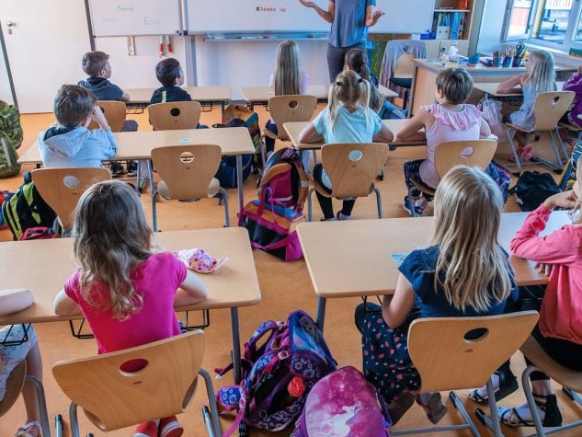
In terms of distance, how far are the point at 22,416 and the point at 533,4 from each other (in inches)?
276

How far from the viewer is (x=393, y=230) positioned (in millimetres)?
2027

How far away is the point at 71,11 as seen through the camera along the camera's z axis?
5.96 metres

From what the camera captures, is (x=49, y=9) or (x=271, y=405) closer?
(x=271, y=405)

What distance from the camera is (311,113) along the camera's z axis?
3965 mm

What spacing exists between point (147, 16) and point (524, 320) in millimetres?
5623

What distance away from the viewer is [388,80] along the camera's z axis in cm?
646

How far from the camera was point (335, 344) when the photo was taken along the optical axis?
2414mm

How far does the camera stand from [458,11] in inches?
256

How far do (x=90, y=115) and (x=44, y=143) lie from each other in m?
0.33

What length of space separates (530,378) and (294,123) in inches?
90.9

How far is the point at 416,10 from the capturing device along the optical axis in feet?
20.8

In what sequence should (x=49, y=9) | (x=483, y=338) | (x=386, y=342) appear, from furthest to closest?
1. (x=49, y=9)
2. (x=386, y=342)
3. (x=483, y=338)

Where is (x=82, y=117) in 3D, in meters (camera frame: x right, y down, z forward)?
(-1.12, -0.54, 2.71)

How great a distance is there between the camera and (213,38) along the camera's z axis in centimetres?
614

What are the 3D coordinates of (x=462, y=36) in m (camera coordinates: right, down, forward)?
(2.32, -2.45, 6.79)

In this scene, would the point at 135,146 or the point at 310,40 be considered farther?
the point at 310,40

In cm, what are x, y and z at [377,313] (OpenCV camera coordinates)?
(31, 34, 183)

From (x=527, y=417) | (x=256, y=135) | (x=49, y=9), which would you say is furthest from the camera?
(x=49, y=9)

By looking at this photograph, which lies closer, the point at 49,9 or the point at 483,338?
the point at 483,338

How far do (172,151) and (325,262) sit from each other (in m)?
1.32

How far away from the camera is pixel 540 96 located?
13.4 ft

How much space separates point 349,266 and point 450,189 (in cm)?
46
